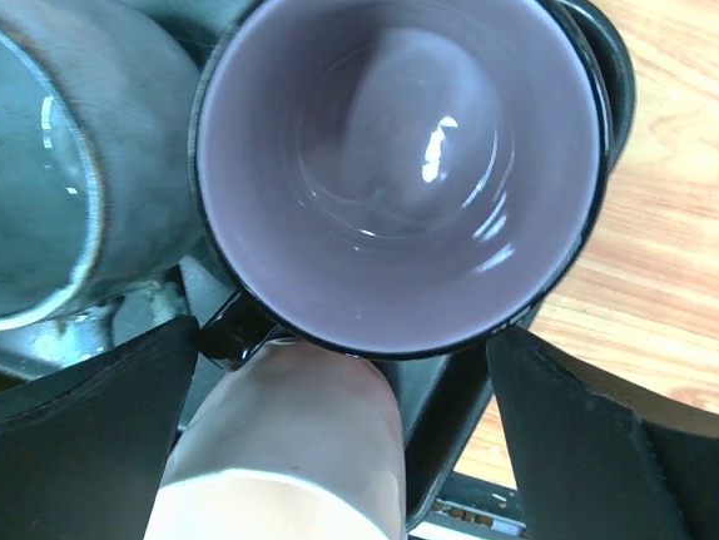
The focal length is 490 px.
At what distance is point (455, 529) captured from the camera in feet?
0.847

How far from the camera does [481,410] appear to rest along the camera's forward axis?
0.640 feet

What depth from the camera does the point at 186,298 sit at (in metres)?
0.183

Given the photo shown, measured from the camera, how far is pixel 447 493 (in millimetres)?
266

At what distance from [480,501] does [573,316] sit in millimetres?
129

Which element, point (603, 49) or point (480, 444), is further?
point (480, 444)

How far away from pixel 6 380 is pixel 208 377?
100 millimetres

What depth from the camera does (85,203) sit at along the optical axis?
0.187m

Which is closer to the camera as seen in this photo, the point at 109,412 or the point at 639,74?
the point at 109,412

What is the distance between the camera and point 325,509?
0.134 metres

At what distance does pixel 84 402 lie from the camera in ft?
0.294

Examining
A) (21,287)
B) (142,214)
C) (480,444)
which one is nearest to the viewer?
(142,214)

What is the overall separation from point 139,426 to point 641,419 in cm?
10.2

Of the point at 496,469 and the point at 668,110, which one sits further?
the point at 496,469

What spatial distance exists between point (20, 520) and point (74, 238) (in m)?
0.126

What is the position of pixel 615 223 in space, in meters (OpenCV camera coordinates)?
(0.101, -0.018, 0.189)

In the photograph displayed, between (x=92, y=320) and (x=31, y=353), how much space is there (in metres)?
0.128

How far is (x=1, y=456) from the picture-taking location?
70 millimetres

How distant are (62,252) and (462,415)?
163 millimetres

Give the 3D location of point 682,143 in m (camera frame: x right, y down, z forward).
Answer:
(0.119, -0.047, 0.177)

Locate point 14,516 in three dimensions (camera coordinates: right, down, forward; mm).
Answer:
(-51, 37, 72)

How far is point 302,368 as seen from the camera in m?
0.177

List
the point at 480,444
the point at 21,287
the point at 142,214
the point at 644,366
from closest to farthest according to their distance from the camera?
1. the point at 142,214
2. the point at 21,287
3. the point at 644,366
4. the point at 480,444
